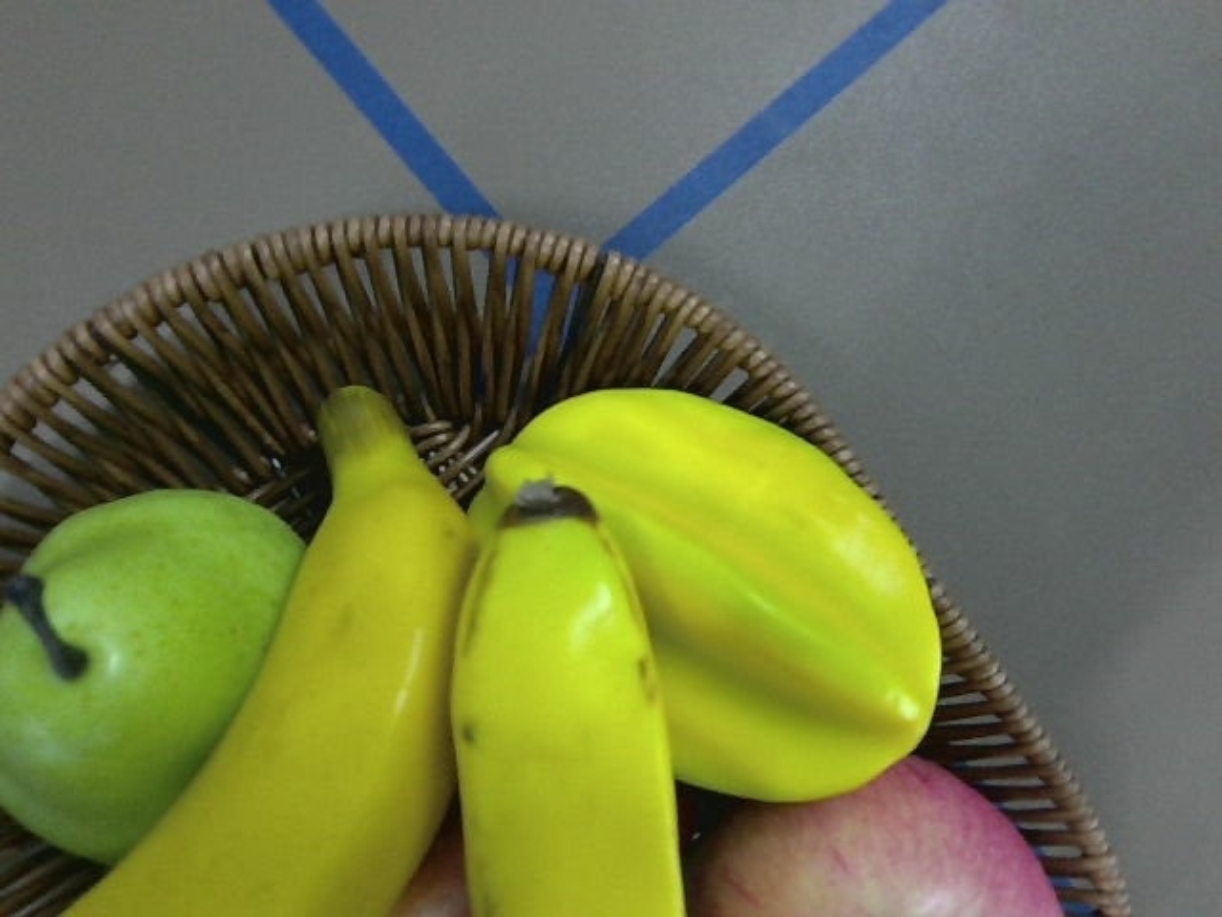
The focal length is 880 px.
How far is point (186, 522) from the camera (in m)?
0.168
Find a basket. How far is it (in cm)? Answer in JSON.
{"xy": [478, 319], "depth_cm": 20.8}
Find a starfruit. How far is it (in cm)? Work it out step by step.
Pixel: (783, 587)
Edges: (580, 395), (883, 769)
Apparent span = sqrt((883 - 580)**2 + (769 - 395)**2) = 481 px
Actual span ~ 8.9 cm
Distance from the camera = focal length * actual span / apparent span = 880 * 8.9 / 481 = 16.3 cm
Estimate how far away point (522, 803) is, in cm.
11.7
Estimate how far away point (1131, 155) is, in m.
0.254
